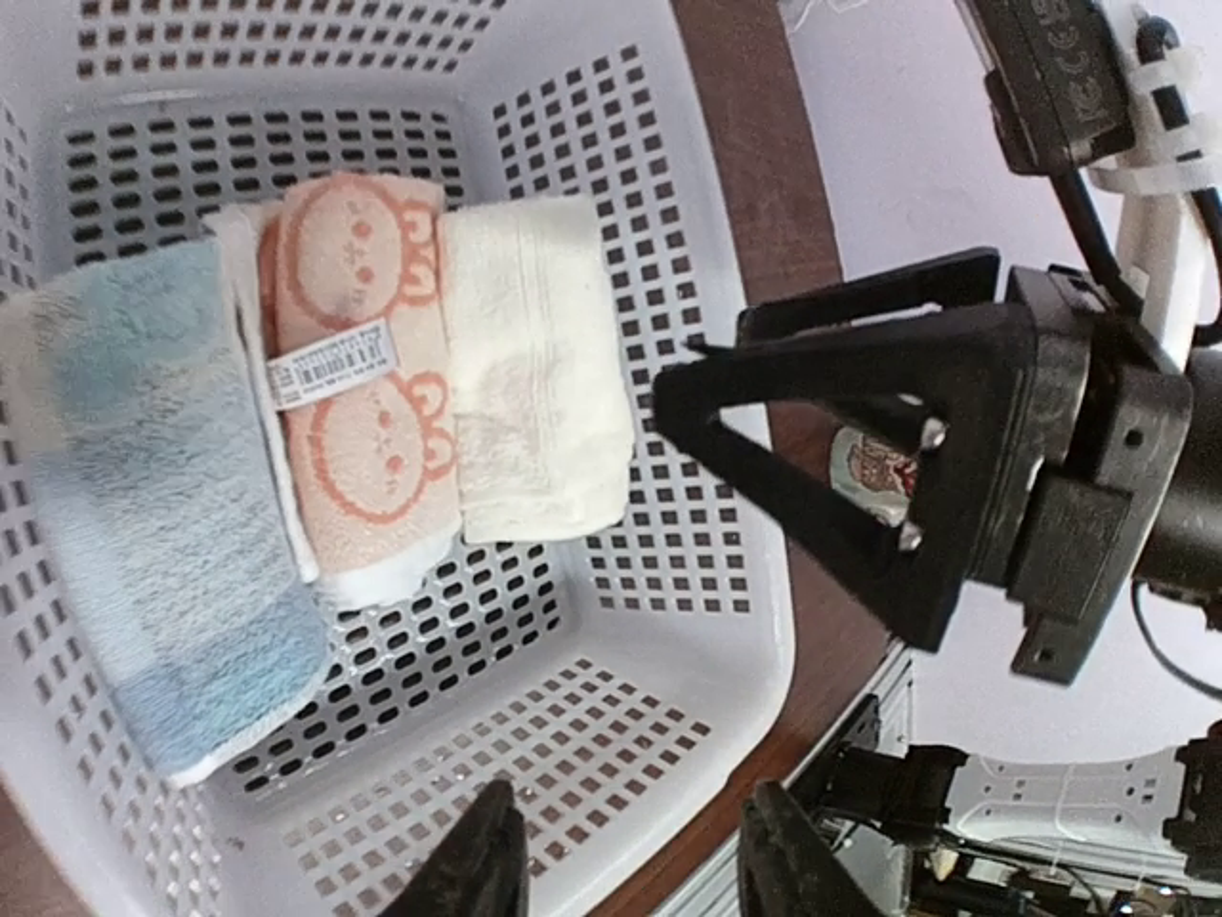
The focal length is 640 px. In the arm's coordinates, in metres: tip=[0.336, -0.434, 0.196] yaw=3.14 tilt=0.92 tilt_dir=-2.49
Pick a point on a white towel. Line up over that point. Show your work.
White towel: pixel (527, 304)
Going straight down, the gripper lands at: (336, 665)
Error right in the picture ≈ 0.062 m
Error up in the picture ≈ 0.125 m
Picture right, in the arm's axes = (cos(yaw), sin(yaw)) = (cos(3.14), sin(3.14)) = (-1.000, 0.002)
Picture up, in the arm's axes = (-sin(yaw), cos(yaw)) = (-0.002, -1.000)
Move = error right × picture right + error up × picture up = 0.062 × (-1.000, 0.002) + 0.125 × (-0.002, -1.000) = (-0.062, -0.125) m
Target = tip + move = (0.336, -0.434) + (-0.062, -0.125) = (0.274, -0.559) m
Distance to move = √((-0.062)² + (-0.125)²) = 0.140 m
Lined up before moving (within 0.02 m)? 0.140 ≥ 0.02, so no
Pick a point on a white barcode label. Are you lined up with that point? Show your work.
White barcode label: pixel (346, 362)
Going straight down, the gripper lands at: (336, 665)
Error right in the picture ≈ -0.002 m
Error up in the picture ≈ 0.095 m
Picture right, in the arm's axes = (cos(yaw), sin(yaw)) = (cos(3.14), sin(3.14)) = (-1.000, 0.002)
Picture up, in the arm's axes = (-sin(yaw), cos(yaw)) = (-0.002, -1.000)
Move = error right × picture right + error up × picture up = -0.002 × (-1.000, 0.002) + 0.095 × (-0.002, -1.000) = (0.002, -0.095) m
Target = tip + move = (0.336, -0.434) + (0.002, -0.095) = (0.338, -0.529) m
Distance to move = √(0.002² + (-0.095)²) = 0.095 m
Lined up (within 0.02 m)? 0.095 ≥ 0.02, so no
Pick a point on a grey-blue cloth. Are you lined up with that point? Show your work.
Grey-blue cloth: pixel (125, 373)
Going straight down, the gripper lands at: (336, 665)
Error right in the picture ≈ -0.070 m
Error up in the picture ≈ 0.080 m
Picture right, in the arm's axes = (cos(yaw), sin(yaw)) = (cos(3.14), sin(3.14)) = (-1.000, 0.002)
Picture up, in the arm's axes = (-sin(yaw), cos(yaw)) = (-0.002, -1.000)
Move = error right × picture right + error up × picture up = -0.070 × (-1.000, 0.002) + 0.080 × (-0.002, -1.000) = (0.070, -0.080) m
Target = tip + move = (0.336, -0.434) + (0.070, -0.080) = (0.406, -0.514) m
Distance to move = √(0.070² + (-0.080)²) = 0.106 m
Lined up (within 0.02 m)? 0.106 ≥ 0.02, so no
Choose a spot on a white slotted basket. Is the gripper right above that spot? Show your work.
White slotted basket: pixel (608, 669)
Going straight down, the gripper lands at: (336, 665)
Error right in the picture ≈ 0.144 m
Error up in the picture ≈ -0.023 m
Picture right, in the arm's axes = (cos(yaw), sin(yaw)) = (cos(3.14), sin(3.14)) = (-1.000, 0.002)
Picture up, in the arm's axes = (-sin(yaw), cos(yaw)) = (-0.002, -1.000)
Move = error right × picture right + error up × picture up = 0.144 × (-1.000, 0.002) + (-0.023) × (-0.002, -1.000) = (-0.144, 0.023) m
Target = tip + move = (0.336, -0.434) + (-0.144, 0.023) = (0.192, -0.411) m
Distance to move = √((-0.144)² + 0.023²) = 0.146 m
Lined up (within 0.02 m)? 0.146 ≥ 0.02, so no
